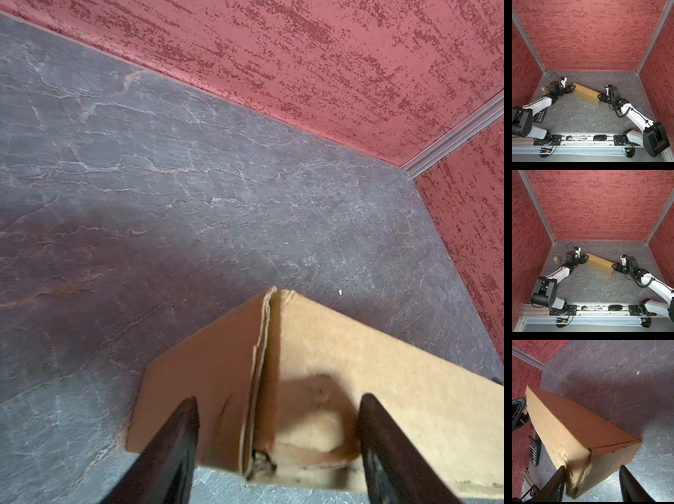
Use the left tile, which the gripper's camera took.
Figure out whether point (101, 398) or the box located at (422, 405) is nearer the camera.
the box located at (422, 405)
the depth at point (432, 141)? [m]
0.69 meters
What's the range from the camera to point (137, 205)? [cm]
27 centimeters
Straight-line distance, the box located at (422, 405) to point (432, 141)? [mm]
775 millimeters
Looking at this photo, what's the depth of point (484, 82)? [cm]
55 centimeters
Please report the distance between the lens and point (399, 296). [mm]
445 millimeters
